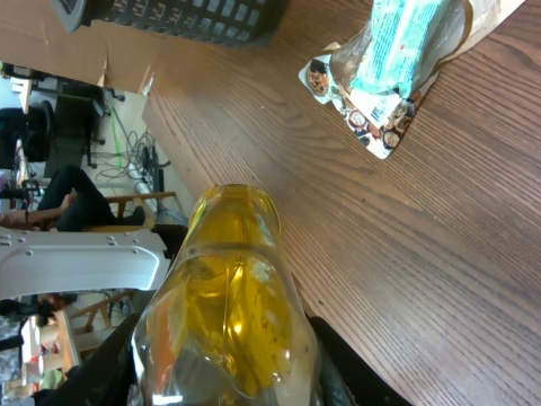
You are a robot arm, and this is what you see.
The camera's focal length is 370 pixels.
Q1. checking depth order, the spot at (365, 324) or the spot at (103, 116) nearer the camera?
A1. The spot at (365, 324)

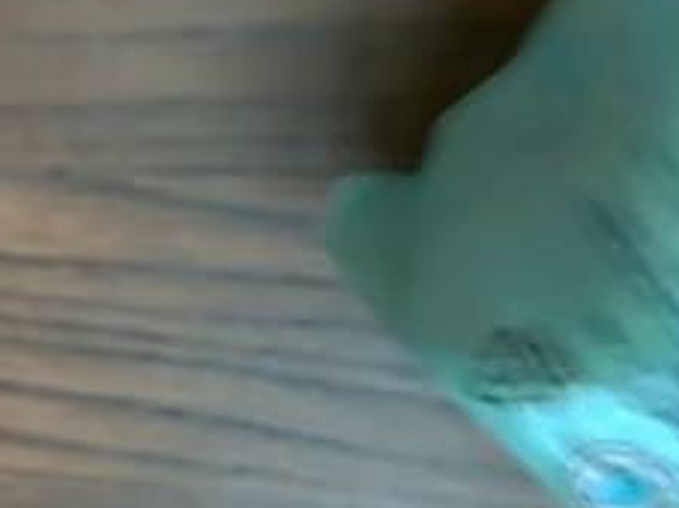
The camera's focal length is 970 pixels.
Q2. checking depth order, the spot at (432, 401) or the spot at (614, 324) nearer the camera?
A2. The spot at (614, 324)

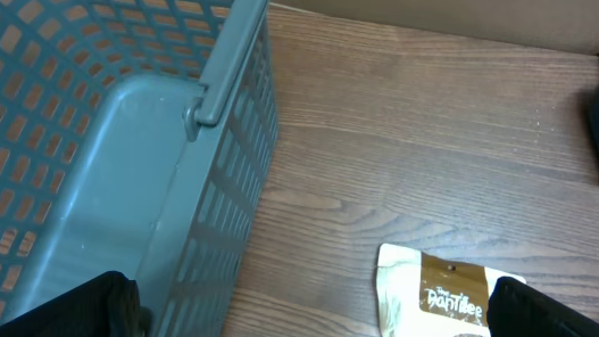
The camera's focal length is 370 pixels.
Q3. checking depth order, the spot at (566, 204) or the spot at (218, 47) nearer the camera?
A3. The spot at (218, 47)

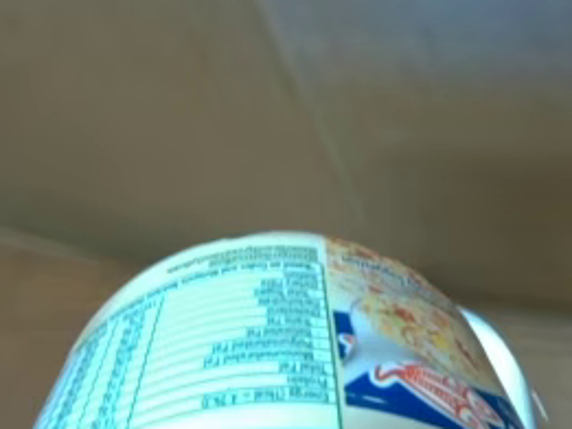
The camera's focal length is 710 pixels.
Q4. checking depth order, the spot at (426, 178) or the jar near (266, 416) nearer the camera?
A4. The jar near (266, 416)

